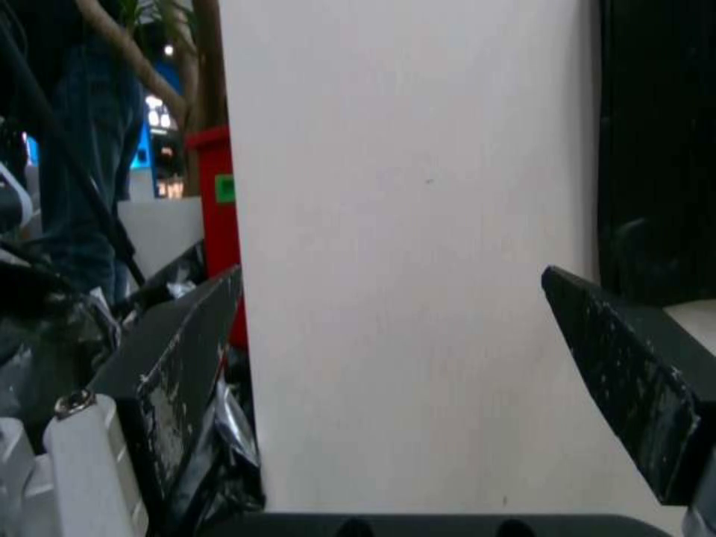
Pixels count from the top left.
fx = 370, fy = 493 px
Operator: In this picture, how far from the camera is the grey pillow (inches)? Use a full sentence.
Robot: I can't tell, because I don't see any grey pillow.
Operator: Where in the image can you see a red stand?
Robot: (216,217)
